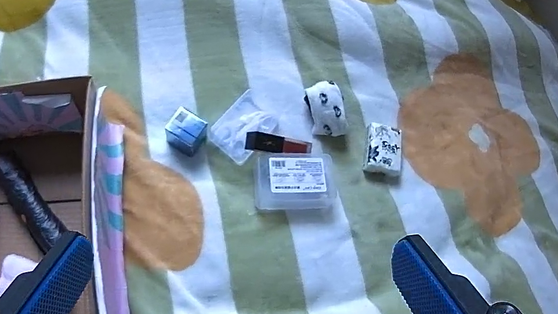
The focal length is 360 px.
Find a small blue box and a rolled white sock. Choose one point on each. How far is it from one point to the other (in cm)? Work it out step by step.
Small blue box: at (185, 131), depth ≈ 39.3 cm
Rolled white sock: at (326, 112), depth ≈ 42.2 cm
Difference across the image ≈ 16.6 cm
Depth difference = 42.2 − 39.3 = 2.9 cm
Distance = √(difference across the image² + depth difference²) = √(16.6² + 2.9²) = 16.9 cm
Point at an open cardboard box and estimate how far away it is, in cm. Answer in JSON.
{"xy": [87, 157], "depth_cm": 28.6}
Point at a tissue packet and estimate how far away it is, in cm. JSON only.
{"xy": [383, 148], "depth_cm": 42.5}
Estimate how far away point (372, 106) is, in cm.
46.7
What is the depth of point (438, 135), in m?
0.460
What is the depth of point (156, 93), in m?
0.437
